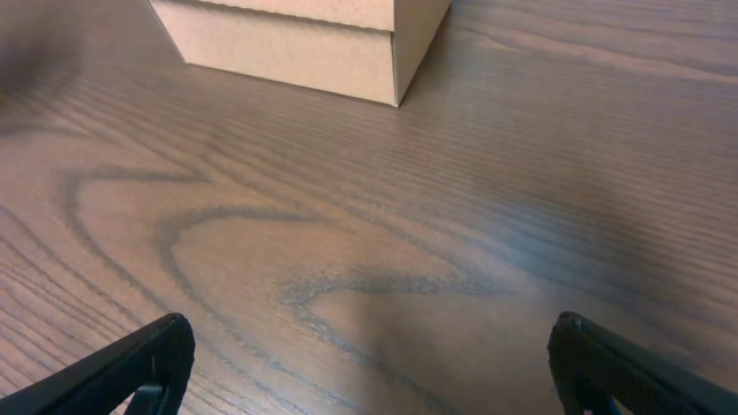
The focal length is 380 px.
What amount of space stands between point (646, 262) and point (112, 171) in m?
0.330

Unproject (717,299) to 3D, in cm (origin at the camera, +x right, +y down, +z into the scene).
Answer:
(16.3, 4.3, 17.2)

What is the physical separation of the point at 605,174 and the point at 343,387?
7.24 inches

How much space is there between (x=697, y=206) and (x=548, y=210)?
0.075 m

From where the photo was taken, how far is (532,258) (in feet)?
0.630

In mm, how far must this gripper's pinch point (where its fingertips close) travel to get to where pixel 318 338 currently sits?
97

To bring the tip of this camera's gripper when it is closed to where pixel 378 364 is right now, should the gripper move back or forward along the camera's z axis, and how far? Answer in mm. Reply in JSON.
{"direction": "forward", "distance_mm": 80}

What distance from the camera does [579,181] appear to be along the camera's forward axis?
21.2 centimetres

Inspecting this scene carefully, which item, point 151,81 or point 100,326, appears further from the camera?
point 151,81

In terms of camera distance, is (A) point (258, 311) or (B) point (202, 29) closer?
(A) point (258, 311)

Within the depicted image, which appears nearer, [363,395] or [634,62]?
[363,395]

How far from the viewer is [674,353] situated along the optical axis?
163 millimetres

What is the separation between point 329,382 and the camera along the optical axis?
17.4cm

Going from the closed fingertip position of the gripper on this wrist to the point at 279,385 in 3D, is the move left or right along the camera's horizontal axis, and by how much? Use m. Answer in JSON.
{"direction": "left", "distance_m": 0.040}

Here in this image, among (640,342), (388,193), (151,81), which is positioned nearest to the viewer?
(640,342)

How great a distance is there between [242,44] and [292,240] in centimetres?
15.1

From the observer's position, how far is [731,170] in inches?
8.04

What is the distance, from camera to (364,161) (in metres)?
0.237

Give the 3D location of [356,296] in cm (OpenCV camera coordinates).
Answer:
(-0.5, 4.7, 19.3)

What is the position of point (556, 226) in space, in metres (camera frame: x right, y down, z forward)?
(0.102, 0.011, 0.199)

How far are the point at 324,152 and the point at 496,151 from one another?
4.26 inches

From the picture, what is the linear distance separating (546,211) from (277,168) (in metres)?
0.163

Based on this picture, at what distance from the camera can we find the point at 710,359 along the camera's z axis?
160 mm

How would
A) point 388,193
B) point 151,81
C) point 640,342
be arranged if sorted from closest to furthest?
1. point 640,342
2. point 388,193
3. point 151,81

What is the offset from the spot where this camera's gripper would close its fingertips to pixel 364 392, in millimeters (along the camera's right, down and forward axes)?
(0, 50, 75)

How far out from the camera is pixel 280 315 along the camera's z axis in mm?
193

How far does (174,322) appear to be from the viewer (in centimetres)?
9.2
